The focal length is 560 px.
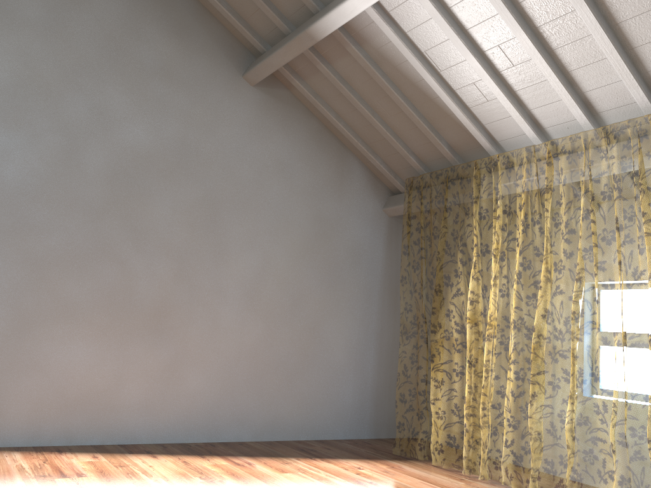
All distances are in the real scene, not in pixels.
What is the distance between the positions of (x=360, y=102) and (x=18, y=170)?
2814 mm

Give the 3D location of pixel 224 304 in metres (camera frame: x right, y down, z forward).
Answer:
(-0.88, 0.52, 4.91)

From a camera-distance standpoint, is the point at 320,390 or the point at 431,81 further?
the point at 320,390

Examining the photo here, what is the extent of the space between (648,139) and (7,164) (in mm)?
11246

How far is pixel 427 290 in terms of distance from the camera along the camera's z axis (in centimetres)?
1451

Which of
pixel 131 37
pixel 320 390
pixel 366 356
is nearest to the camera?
pixel 131 37

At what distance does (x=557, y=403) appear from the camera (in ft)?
39.7

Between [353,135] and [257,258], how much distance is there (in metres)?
1.56

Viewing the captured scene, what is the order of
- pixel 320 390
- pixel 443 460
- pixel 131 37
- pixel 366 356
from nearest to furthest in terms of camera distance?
1. pixel 131 37
2. pixel 320 390
3. pixel 366 356
4. pixel 443 460

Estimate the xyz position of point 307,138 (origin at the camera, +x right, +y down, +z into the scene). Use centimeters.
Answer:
(-18, -104, 556)

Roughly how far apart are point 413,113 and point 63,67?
2.82m

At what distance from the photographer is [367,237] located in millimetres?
5889

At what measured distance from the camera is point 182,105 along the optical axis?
484cm

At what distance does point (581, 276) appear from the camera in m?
19.2

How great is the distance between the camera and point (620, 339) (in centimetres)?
1089

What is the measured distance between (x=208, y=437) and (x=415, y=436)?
11.0m

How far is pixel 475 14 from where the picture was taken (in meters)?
3.83

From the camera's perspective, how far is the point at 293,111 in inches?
216

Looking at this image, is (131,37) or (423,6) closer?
(423,6)

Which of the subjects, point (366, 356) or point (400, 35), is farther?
point (366, 356)

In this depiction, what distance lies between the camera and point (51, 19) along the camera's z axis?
430cm

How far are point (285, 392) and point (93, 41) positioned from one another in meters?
3.38

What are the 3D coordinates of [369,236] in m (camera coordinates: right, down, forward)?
(0.46, -0.08, 5.91)
